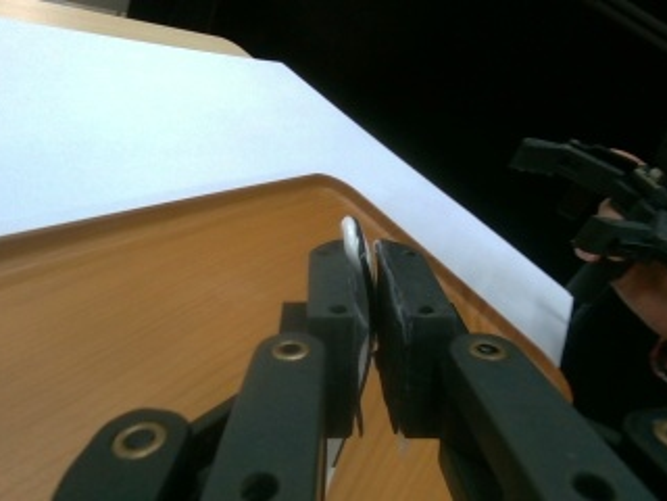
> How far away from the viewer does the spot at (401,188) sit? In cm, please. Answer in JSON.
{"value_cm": 51}
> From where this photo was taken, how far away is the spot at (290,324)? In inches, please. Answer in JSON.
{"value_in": 3}
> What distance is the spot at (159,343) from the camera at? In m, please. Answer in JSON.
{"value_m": 0.20}
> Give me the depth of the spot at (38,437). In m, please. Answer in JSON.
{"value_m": 0.14}
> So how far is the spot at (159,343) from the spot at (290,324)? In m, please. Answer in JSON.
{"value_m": 0.13}
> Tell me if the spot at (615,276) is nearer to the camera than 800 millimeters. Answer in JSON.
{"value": true}
